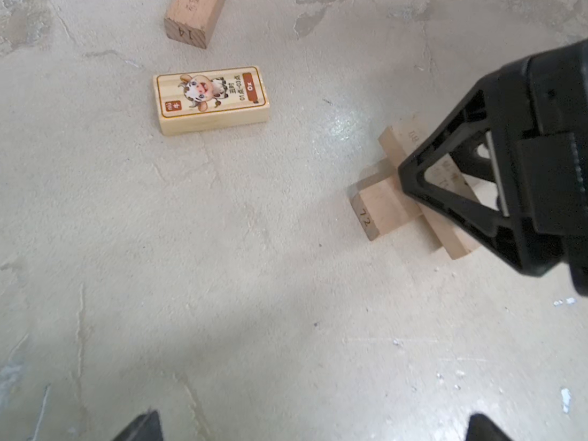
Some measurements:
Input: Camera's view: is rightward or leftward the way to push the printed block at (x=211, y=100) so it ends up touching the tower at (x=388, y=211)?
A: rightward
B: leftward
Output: A
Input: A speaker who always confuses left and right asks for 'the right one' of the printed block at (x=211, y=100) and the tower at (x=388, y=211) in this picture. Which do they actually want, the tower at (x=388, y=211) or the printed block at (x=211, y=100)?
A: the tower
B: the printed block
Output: B
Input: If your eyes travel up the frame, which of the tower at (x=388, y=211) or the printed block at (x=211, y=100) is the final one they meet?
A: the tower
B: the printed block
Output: B
